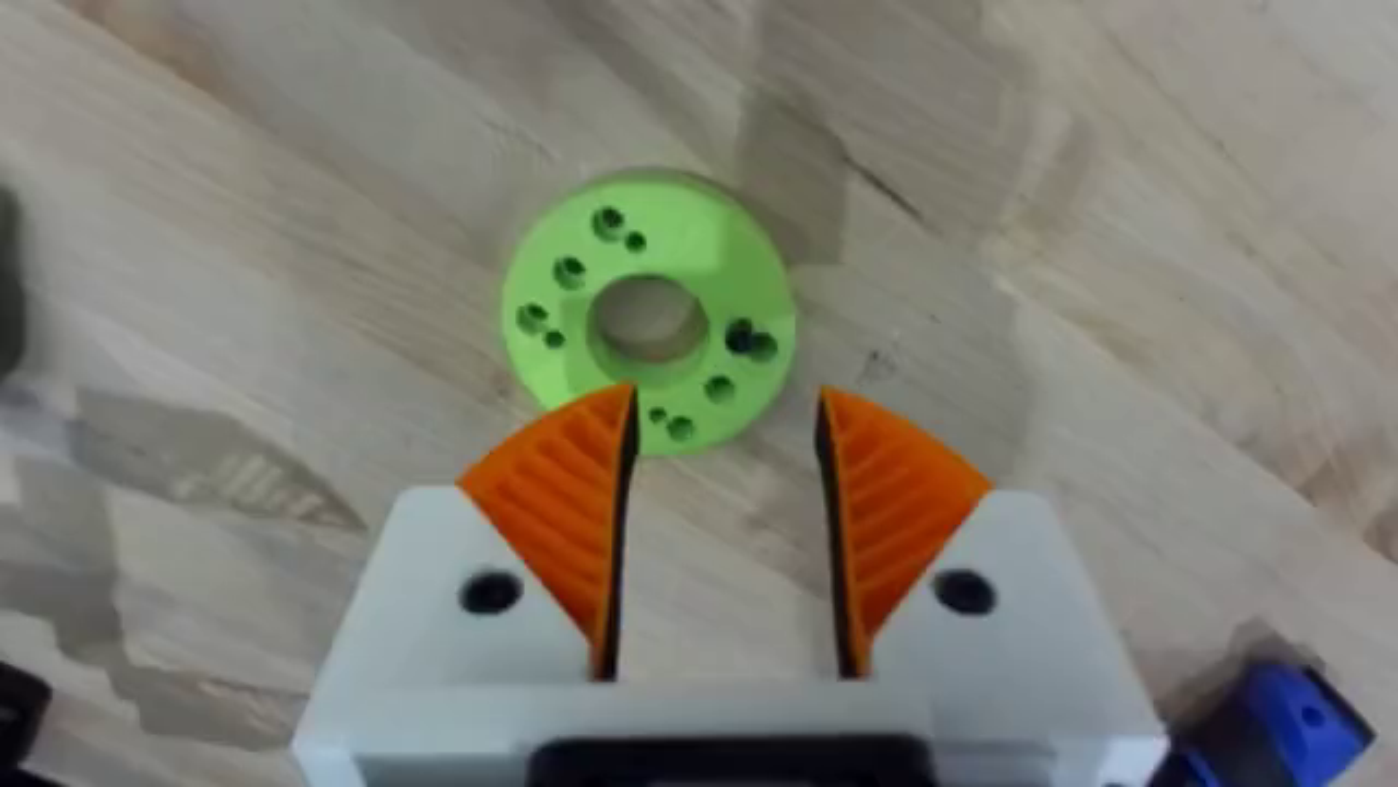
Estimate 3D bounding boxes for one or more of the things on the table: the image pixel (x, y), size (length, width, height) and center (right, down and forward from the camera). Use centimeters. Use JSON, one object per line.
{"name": "green round disc", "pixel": [680, 228], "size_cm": [8.5, 8.1, 2.0], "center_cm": [-1.3, -2.7, 24.3]}

